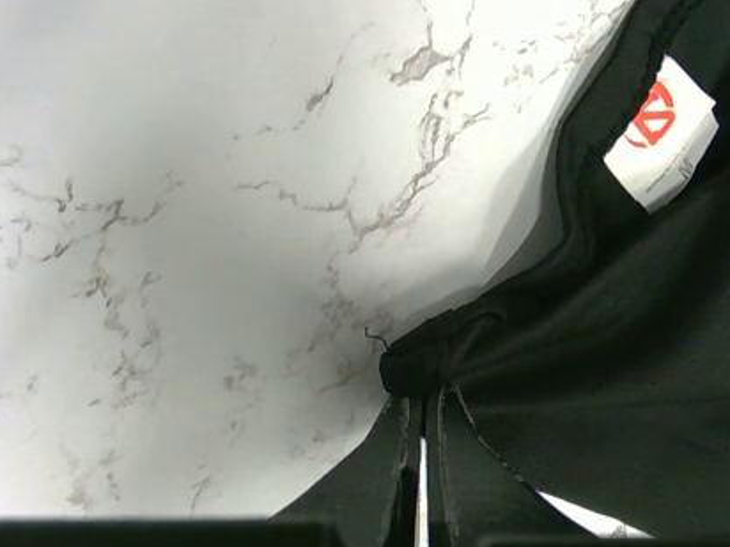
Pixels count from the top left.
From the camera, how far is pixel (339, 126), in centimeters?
13.4
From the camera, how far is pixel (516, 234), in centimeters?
15.5
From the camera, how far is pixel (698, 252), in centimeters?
16.5
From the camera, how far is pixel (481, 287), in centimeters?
15.4
